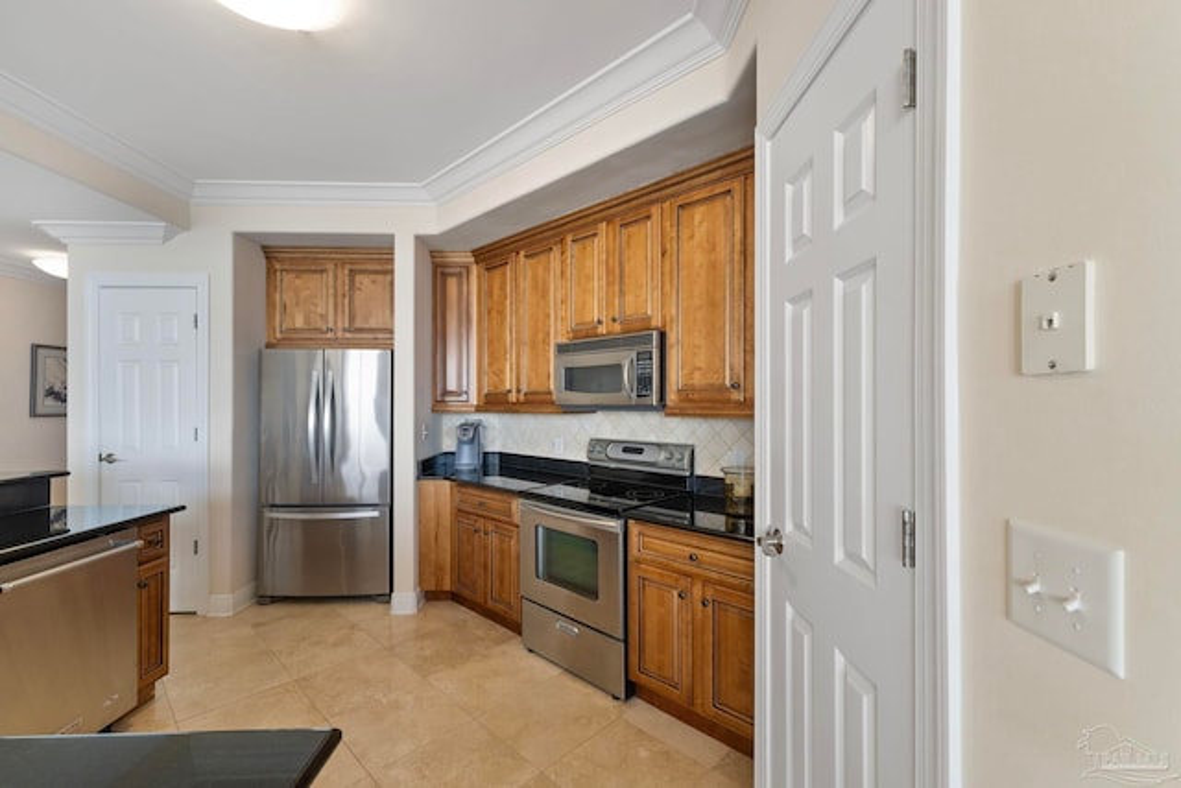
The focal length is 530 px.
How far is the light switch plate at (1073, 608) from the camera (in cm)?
54.2
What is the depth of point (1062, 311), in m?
0.55
